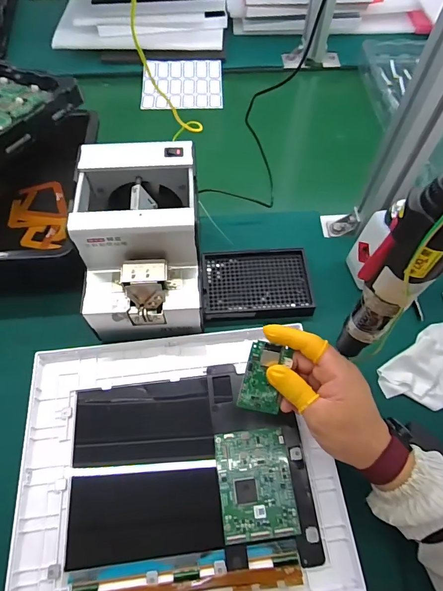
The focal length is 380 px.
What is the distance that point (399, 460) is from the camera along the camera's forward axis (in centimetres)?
31.7

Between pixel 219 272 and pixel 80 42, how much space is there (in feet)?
1.89

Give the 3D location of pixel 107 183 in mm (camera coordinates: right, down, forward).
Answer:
(-126, -125, 417)

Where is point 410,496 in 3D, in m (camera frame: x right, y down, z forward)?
(0.155, 0.165, 0.308)

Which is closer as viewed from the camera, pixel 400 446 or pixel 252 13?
pixel 400 446

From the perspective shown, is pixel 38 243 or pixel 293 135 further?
pixel 293 135

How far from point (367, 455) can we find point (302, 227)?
0.33m

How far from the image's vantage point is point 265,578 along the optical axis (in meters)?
0.33

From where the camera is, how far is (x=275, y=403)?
1.148 feet

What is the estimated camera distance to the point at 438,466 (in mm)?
318

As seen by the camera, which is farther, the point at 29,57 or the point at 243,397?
the point at 29,57

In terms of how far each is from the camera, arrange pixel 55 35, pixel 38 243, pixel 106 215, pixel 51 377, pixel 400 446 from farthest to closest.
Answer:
pixel 55 35 → pixel 38 243 → pixel 51 377 → pixel 106 215 → pixel 400 446

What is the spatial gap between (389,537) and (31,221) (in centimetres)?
57.8

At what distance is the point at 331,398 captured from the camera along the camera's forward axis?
1.059ft

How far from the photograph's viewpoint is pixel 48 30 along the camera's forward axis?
0.74m

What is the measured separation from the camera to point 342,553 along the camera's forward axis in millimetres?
344

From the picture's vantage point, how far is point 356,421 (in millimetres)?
312

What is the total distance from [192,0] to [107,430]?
2.557ft

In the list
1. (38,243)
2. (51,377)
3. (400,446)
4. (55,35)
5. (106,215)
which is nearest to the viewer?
(400,446)

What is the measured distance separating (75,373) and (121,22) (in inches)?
26.23

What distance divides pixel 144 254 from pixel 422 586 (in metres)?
0.41

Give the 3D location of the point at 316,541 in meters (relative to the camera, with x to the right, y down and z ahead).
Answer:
(0.087, 0.225, 0.344)

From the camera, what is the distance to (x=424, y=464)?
31.9 centimetres
